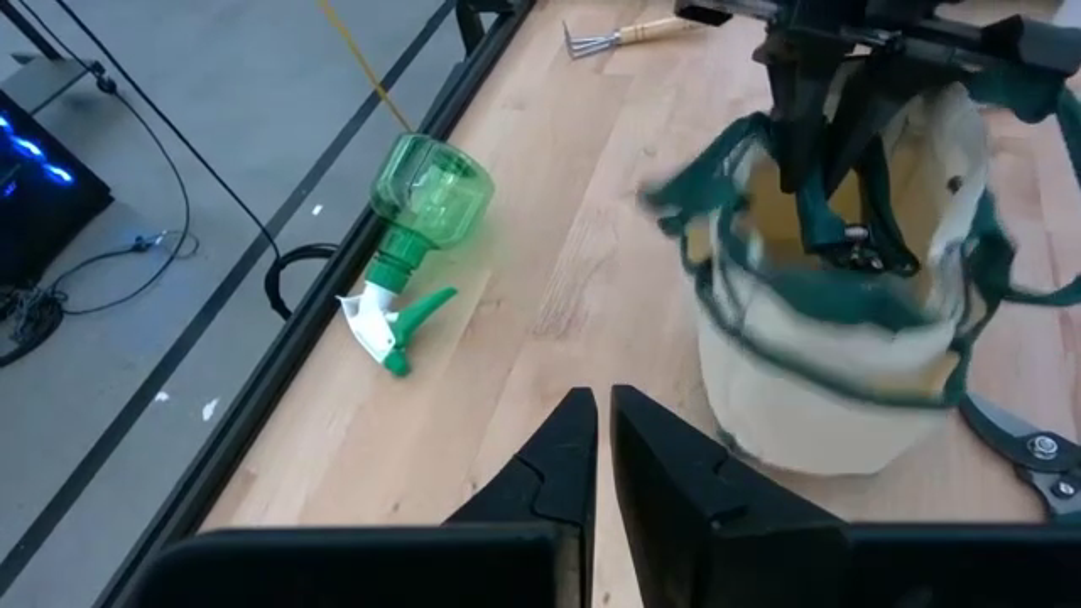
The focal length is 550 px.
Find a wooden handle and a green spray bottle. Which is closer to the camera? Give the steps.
Wooden handle: pixel (651, 31), depth: about 57.5 cm
Green spray bottle: pixel (433, 188), depth: about 40.9 cm
Depths: 40.9 < 57.5
Closer to the camera: green spray bottle
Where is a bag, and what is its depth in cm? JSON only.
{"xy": [847, 306], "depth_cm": 20.7}
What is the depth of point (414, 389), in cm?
38.7
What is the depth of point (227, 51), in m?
2.58
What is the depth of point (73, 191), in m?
1.96
